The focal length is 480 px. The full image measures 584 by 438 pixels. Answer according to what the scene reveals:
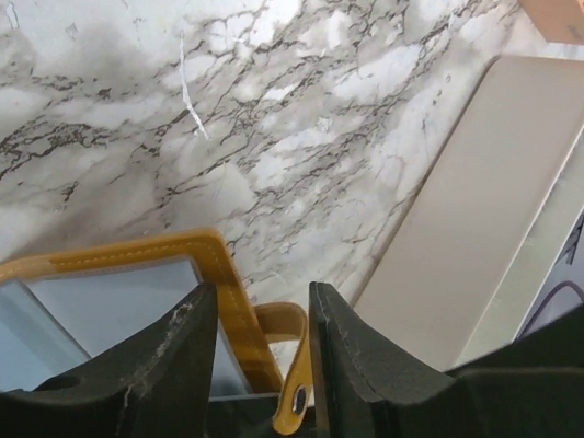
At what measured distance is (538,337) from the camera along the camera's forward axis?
0.16m

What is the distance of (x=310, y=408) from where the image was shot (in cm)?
17.3

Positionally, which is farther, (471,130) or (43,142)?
(471,130)

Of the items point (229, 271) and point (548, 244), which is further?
point (548, 244)

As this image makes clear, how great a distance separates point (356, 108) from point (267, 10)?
0.08 m

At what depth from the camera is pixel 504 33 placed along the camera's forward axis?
352 millimetres

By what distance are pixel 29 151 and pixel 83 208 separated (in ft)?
0.09

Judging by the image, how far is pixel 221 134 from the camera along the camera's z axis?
7.98 inches

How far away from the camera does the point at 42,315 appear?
6.60 inches

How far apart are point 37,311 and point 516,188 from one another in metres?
0.27

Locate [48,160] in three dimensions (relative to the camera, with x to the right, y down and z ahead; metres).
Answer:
(-0.081, -0.019, 0.156)

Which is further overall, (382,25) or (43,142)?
(382,25)

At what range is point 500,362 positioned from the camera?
166mm

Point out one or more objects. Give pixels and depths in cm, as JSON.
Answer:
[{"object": "card holder", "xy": [115, 253], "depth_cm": 15.0}]

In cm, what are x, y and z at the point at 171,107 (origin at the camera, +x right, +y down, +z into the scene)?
(-4.6, -4.2, 18.2)

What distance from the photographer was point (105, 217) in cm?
17.7

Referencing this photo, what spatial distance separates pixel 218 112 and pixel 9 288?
10.2 cm

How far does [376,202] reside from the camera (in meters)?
0.30
